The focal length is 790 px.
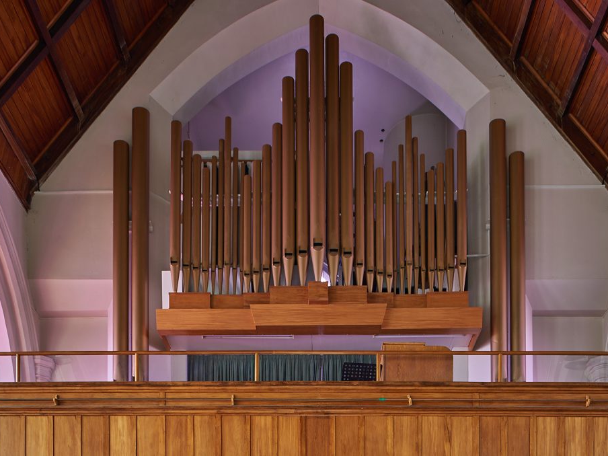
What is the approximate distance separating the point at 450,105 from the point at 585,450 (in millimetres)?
3977

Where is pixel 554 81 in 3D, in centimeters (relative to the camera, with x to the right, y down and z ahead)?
(232, -135, 739)

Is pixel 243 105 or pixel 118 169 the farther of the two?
pixel 243 105

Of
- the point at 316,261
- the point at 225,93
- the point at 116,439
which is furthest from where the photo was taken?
the point at 225,93

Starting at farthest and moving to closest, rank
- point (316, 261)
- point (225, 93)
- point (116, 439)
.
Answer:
point (225, 93) → point (316, 261) → point (116, 439)

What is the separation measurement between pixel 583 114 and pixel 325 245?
8.67 feet

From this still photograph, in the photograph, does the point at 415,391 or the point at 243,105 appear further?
the point at 243,105

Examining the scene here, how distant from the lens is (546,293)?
7.44 meters

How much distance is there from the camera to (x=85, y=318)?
7.61 meters

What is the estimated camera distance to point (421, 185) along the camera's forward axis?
7.36 m

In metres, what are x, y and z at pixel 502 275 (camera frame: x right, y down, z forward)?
(1.78, 0.42, 7.14)

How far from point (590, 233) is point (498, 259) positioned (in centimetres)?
97

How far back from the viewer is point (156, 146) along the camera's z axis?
770cm

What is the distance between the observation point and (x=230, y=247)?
718 cm

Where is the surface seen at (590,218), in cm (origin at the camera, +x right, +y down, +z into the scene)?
(267, -8, 744)

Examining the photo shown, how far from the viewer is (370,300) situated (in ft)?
23.0

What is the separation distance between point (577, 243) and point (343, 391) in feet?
10.5

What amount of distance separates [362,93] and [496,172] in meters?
3.02

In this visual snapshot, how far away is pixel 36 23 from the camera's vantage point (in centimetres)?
630

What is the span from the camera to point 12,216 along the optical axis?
707cm

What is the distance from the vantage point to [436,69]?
26.1ft

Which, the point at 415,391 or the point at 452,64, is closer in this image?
the point at 415,391

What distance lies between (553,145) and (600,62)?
3.74ft
